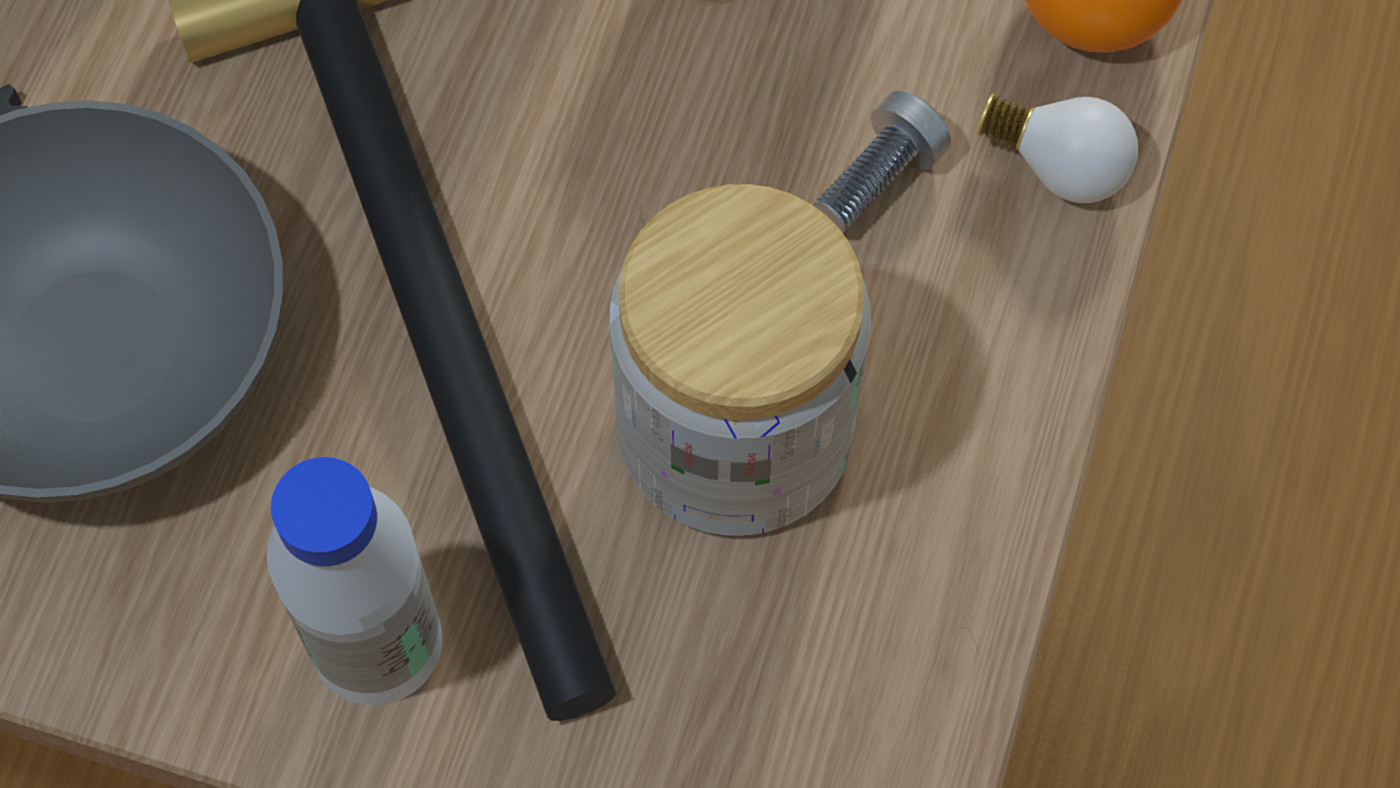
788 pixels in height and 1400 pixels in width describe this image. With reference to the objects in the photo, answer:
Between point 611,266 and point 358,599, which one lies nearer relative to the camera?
point 358,599

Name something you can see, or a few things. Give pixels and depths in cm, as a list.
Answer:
- bottle (352,582): 74.1 cm
- jar (738,358): 76.3 cm

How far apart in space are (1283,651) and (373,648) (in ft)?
3.70

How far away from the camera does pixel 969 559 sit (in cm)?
86.2

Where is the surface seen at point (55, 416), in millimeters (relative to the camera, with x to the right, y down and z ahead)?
(-231, 8, 878)

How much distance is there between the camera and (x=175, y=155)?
884 millimetres

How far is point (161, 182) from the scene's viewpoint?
89.4cm

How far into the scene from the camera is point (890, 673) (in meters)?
0.85

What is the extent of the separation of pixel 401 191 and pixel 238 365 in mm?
87

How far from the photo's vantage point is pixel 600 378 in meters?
0.89

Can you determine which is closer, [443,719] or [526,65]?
[443,719]

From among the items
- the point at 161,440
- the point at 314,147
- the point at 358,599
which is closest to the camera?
the point at 358,599

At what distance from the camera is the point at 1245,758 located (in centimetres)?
174.5

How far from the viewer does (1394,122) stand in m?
1.95

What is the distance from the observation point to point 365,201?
895 mm

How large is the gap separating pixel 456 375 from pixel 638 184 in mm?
112

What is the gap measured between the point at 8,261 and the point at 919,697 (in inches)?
14.44

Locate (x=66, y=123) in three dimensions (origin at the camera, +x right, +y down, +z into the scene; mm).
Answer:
(-228, -97, 881)
